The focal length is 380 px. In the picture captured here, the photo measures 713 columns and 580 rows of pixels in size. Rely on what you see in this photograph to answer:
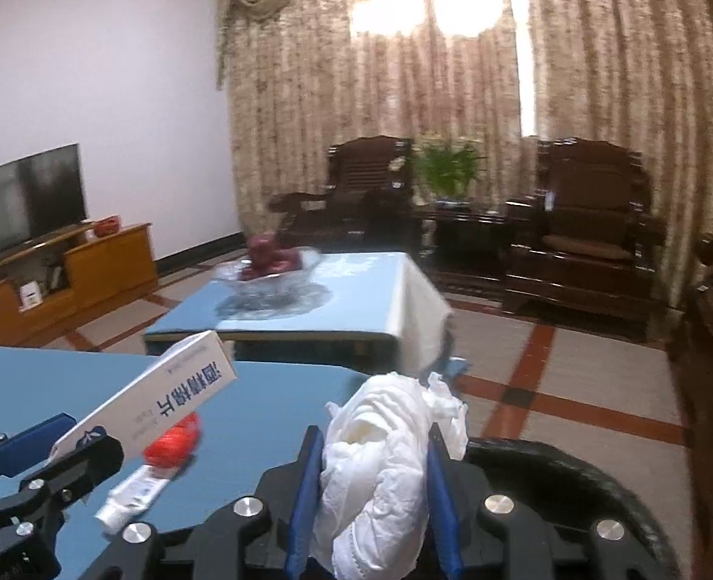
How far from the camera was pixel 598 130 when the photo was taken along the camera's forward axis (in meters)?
1.949

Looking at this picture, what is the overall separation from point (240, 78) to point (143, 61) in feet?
3.635

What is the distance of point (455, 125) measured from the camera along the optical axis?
2491mm

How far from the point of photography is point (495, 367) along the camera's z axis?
1414 millimetres

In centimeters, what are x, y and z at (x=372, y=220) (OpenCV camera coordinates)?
(10.0, -44.6, 239.7)

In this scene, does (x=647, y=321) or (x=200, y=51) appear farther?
(x=200, y=51)

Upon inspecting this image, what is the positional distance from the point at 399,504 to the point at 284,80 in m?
3.874

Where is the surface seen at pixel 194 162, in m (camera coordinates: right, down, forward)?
(-1.693, -1.375, 3.549)

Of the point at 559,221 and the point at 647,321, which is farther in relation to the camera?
the point at 559,221

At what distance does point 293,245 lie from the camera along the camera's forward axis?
2.612 m

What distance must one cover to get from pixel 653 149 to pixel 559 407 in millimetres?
1906

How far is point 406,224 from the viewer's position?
2541 mm

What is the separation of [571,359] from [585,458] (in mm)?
615

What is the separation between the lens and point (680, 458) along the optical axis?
766 mm

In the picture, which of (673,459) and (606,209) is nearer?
(673,459)

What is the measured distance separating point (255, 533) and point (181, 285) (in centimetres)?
327.9

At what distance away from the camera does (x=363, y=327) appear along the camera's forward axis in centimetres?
68.6

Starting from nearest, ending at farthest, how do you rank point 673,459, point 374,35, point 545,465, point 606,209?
1. point 545,465
2. point 673,459
3. point 606,209
4. point 374,35

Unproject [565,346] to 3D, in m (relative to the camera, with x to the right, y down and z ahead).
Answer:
(0.953, 0.235, 1.520)

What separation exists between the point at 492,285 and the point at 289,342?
1631 mm

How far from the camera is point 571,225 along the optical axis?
6.603 ft

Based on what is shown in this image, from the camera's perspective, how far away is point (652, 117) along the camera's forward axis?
5.530 feet

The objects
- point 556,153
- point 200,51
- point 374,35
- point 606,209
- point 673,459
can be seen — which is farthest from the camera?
point 200,51
